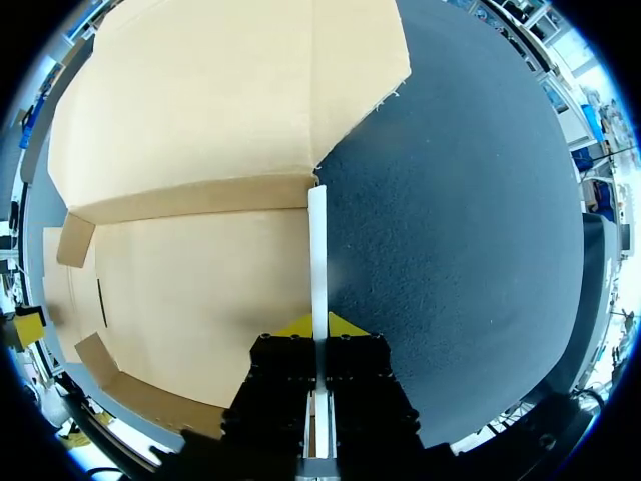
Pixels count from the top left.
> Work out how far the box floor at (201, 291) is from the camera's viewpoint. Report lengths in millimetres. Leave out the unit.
104
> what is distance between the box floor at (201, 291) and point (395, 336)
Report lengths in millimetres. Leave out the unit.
116
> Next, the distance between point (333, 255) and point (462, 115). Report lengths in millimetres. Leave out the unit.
152
